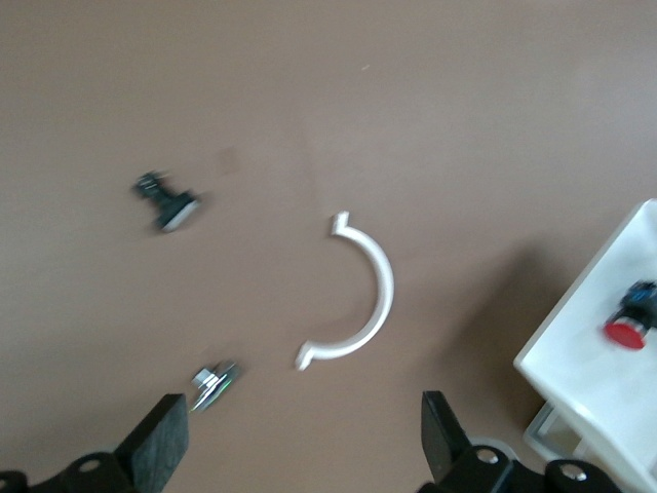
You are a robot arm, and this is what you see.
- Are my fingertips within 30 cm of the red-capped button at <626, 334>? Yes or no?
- No
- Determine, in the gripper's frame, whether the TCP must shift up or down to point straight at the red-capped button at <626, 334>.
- Down
